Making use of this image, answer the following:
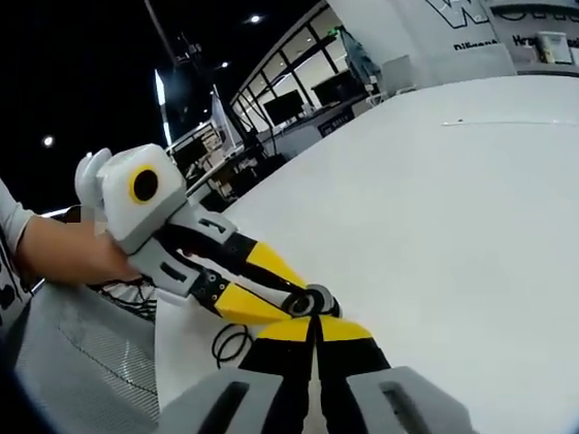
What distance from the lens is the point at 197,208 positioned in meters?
0.18

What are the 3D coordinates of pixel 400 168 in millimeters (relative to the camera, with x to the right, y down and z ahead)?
(148, -65, 260)

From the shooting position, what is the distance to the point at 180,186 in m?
0.16

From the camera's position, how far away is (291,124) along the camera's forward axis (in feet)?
7.87

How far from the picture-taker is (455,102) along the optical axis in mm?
372

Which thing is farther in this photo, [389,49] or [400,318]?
[389,49]

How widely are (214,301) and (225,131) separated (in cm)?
75.1

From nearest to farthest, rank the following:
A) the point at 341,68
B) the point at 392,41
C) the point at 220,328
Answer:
the point at 220,328
the point at 392,41
the point at 341,68

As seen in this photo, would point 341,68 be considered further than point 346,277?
Yes

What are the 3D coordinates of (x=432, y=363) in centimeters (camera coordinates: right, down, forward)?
(7.1, 7.6, 7.4)

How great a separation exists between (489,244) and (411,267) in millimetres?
62

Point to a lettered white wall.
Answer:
(401, 33)

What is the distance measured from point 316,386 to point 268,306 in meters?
0.06

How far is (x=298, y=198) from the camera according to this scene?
363mm

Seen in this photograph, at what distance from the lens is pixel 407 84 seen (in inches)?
64.51

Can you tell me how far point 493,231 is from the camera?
106 millimetres

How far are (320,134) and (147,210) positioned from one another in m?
2.06

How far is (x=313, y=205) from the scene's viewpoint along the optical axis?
312 mm
